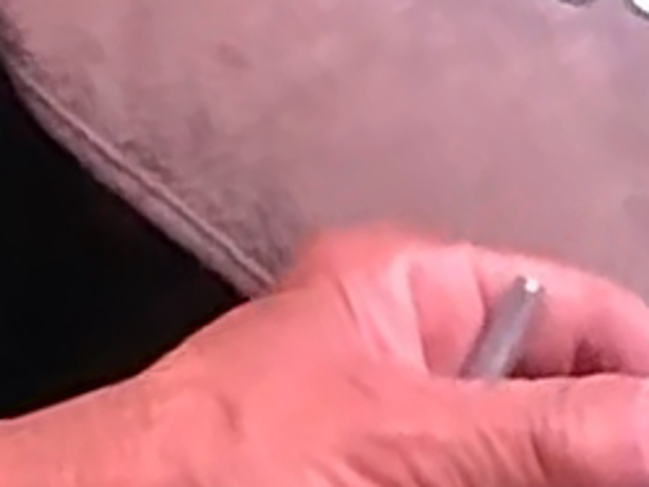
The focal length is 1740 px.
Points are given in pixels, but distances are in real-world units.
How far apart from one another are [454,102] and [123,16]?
73 mm

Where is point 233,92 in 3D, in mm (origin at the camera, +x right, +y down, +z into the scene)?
(-19, -32, 365)

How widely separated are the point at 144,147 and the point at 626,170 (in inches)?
4.04

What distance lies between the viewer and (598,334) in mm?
297

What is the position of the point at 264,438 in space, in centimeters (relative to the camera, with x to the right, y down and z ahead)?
(-0.9, 3.0, 26.8)

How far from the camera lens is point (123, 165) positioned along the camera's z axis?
377 millimetres

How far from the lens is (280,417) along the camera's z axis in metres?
0.271

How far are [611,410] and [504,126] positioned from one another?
0.089 m

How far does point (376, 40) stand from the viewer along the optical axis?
363mm

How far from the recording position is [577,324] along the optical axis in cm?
29.7

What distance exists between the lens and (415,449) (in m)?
0.270

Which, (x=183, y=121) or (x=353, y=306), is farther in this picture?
(x=183, y=121)

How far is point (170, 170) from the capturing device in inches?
14.73

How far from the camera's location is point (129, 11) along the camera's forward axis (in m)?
0.370

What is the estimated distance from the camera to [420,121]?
0.355 metres

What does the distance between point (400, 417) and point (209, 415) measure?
0.029 metres

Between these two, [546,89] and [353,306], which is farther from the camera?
[546,89]

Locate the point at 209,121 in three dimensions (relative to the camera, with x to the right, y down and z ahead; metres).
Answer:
(-0.024, -0.026, 0.369)

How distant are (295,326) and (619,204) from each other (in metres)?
0.096
